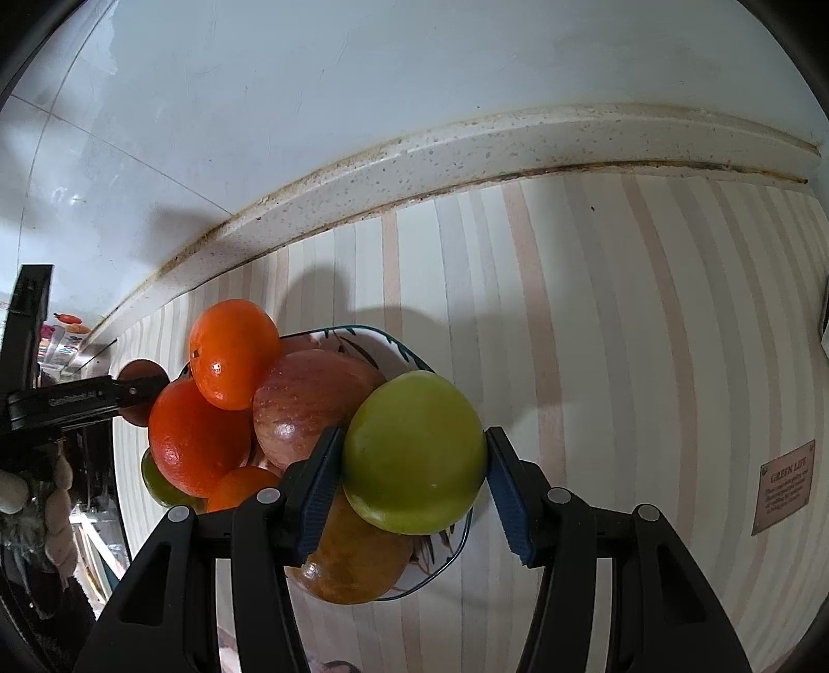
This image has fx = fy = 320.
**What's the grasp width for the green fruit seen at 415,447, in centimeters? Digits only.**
4.8

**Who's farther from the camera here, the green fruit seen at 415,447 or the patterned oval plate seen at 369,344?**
patterned oval plate

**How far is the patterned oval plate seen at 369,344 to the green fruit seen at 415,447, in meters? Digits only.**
0.085

